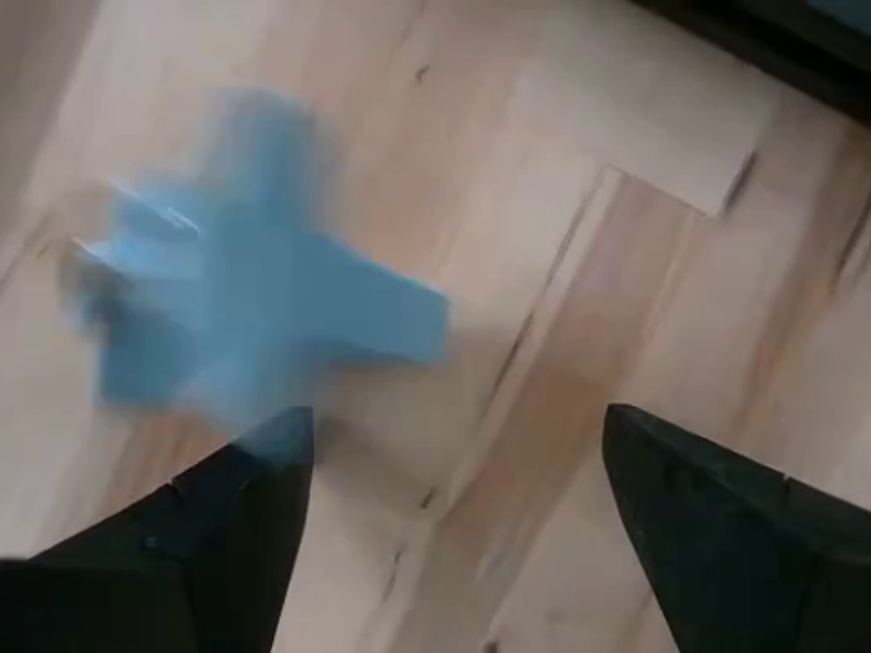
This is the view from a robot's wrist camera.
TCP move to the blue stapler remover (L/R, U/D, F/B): Left 40 mm / up 27 mm / forward 7 mm.
